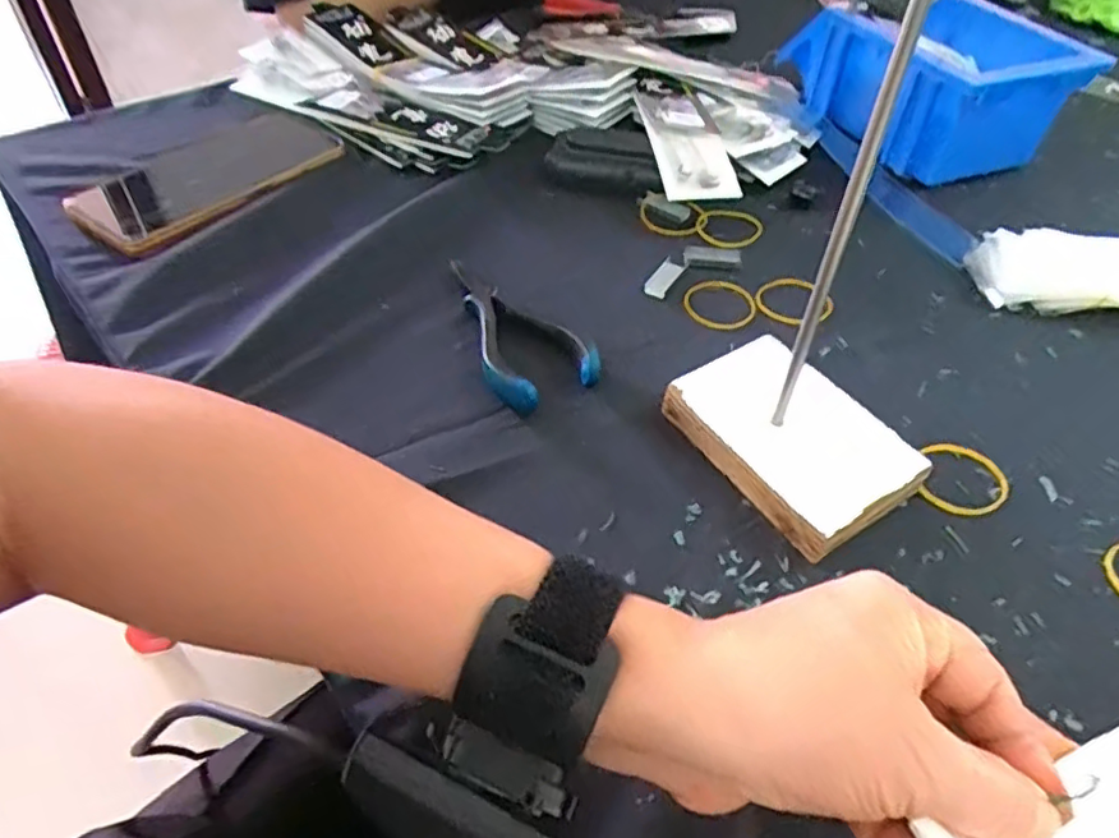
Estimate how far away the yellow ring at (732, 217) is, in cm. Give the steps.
Opposite edges: (695, 227), (764, 231)
True size across the line of sight ≈ 4.4 cm
Size in the image = √((764 − 695)² + (231 − 227)²) = 69 px
Focal length ≈ 730 px
Distance from the camera = focal length × true size / size in the image = 730 × 4.4 / 69 = 46.6 cm
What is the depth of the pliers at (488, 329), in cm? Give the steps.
Opposite edges: (450, 270), (601, 362)
True size across the line of sight ≈ 9.3 cm
Size in the image = √((601 − 450)² + (362 − 270)²) = 177 px
Distance from the camera = focal length × true size / size in the image = 730 × 9.3 / 177 = 38.4 cm
